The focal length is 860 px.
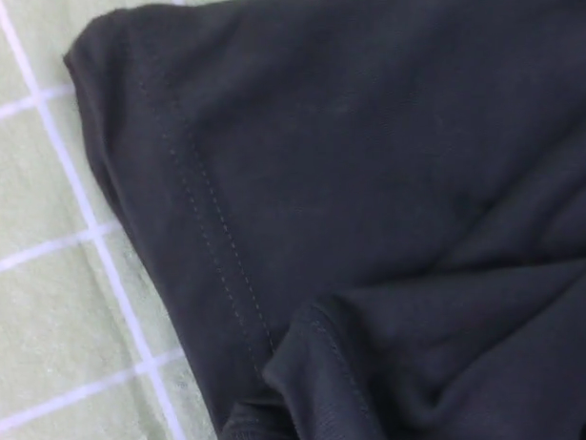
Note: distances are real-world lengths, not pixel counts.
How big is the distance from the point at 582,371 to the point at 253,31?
135mm

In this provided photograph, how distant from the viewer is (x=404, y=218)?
256 millimetres

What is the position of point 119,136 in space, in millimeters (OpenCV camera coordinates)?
(-47, -23, 244)

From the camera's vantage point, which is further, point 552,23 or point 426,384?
point 552,23

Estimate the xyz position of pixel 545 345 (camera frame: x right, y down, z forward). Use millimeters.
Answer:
(69, 34, 227)

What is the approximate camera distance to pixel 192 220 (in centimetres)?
24.4

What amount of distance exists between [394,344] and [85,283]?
0.285 ft

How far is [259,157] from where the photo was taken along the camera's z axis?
25.1 centimetres

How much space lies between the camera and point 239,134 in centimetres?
25.0

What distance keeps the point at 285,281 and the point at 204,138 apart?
0.046m

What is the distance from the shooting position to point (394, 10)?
271mm

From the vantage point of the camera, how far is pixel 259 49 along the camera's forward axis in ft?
0.838

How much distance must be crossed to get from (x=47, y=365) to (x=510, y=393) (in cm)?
12.5

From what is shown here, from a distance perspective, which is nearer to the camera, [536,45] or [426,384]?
[426,384]

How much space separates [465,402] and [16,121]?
0.145 m

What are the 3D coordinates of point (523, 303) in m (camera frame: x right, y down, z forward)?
(0.064, 0.023, 0.235)

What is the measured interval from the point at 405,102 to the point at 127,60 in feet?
0.268

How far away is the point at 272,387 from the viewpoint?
0.222 metres

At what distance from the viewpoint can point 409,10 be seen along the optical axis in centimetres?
27.2

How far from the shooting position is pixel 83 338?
243 mm
